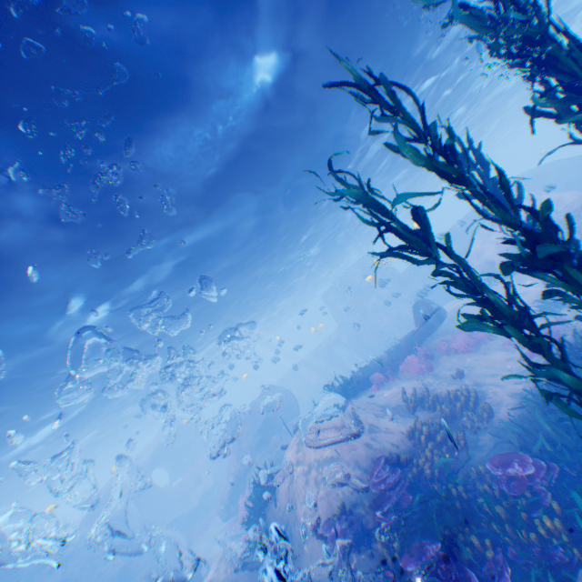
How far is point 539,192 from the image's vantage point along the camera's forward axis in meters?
21.6

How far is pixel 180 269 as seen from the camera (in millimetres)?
13977

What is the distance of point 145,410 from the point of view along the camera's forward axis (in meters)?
35.5

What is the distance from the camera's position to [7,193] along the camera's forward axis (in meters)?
6.45

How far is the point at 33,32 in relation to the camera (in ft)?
15.7

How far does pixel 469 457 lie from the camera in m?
7.61

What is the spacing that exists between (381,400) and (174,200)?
1147 cm

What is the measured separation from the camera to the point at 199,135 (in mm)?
8500

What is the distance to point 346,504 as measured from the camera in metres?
8.41

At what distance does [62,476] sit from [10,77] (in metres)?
46.2

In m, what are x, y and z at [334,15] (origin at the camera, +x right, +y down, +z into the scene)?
(1.22, -7.77, 8.22)

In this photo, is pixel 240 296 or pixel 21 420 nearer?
pixel 21 420

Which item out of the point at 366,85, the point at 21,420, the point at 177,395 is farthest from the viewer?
the point at 177,395

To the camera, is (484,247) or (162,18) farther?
(484,247)

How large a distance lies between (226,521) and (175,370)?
14.1 meters

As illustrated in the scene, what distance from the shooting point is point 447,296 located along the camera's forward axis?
97.6 feet

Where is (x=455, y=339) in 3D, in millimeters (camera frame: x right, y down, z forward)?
(8496, 2518, 15062)

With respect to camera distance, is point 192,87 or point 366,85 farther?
point 192,87

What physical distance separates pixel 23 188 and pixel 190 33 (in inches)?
200

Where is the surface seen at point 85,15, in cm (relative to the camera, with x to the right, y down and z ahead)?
(-354, -475, 501)

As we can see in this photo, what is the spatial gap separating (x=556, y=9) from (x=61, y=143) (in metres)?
28.5

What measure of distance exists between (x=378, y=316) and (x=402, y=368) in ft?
63.8

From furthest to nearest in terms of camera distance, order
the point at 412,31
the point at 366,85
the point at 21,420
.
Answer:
the point at 21,420, the point at 412,31, the point at 366,85
